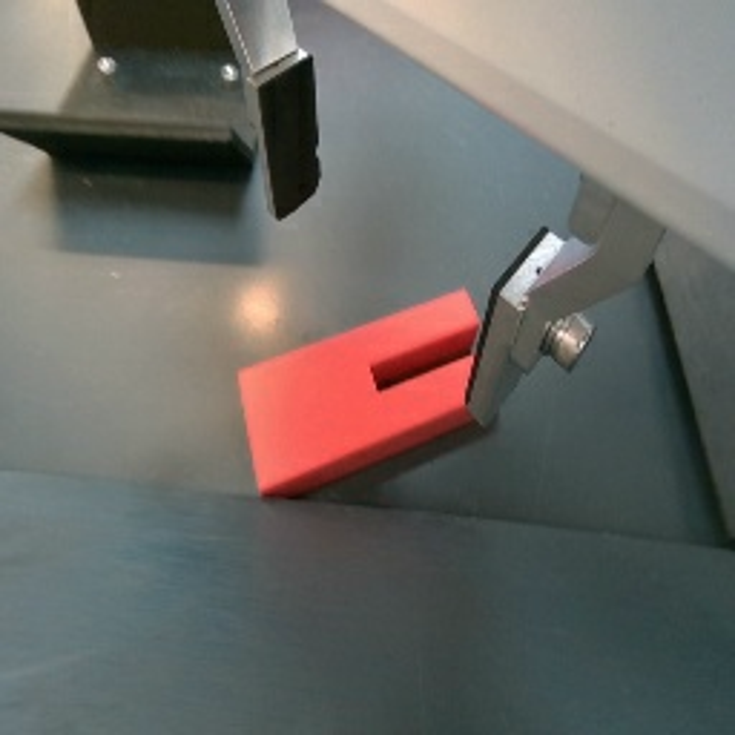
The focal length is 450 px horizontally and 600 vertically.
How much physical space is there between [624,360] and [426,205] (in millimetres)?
111

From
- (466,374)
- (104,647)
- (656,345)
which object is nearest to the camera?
(104,647)

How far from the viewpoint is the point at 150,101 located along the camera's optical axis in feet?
0.856

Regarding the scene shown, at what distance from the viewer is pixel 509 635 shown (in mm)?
114

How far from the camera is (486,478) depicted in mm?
177

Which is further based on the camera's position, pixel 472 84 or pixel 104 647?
pixel 104 647

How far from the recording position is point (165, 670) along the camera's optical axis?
3.88 inches

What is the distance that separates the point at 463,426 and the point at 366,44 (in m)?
0.216

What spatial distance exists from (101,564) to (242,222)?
145 millimetres

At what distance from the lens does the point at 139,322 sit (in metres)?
0.206

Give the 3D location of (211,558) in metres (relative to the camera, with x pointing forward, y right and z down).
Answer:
(0.132, -0.044, 0.042)

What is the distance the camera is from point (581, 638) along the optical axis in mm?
114

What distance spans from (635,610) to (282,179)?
15.6 cm

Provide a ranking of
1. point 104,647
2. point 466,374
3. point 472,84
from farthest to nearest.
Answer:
point 466,374, point 104,647, point 472,84

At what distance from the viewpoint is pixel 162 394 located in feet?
0.627

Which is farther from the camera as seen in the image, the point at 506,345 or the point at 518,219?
the point at 518,219

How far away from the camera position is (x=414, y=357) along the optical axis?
18.6cm

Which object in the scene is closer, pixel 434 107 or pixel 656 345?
pixel 656 345

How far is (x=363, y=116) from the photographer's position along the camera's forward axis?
26.8 centimetres

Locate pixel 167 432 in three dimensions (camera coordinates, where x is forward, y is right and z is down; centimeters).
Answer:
(18.4, -7.9, 2.0)

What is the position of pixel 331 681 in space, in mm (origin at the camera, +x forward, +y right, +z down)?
(99, -6, 53)

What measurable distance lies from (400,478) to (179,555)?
0.083m

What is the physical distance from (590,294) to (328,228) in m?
0.157
